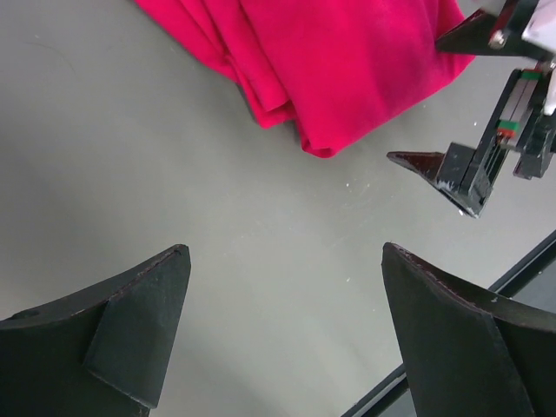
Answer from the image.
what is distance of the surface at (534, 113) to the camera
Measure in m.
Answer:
Looks like 0.150 metres.
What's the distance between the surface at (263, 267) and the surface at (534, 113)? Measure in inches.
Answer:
Estimated: 8.3 inches.
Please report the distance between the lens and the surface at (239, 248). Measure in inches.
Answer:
I'd estimate 10.9 inches.
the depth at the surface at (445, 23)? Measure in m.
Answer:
Approximately 0.255 metres.
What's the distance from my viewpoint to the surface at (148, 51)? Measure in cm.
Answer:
About 21.9 centimetres.
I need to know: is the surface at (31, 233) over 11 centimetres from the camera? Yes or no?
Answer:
Yes
